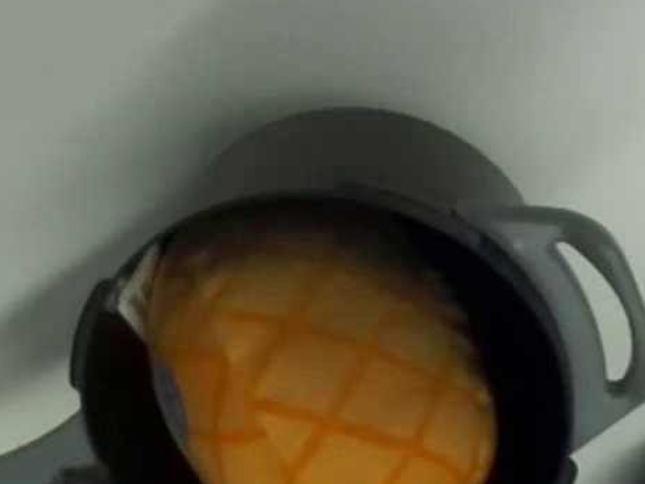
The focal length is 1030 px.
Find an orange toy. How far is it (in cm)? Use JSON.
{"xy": [323, 390], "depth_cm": 23.0}
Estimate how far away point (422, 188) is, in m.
0.23
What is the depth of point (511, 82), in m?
0.28
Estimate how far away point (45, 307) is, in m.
0.33
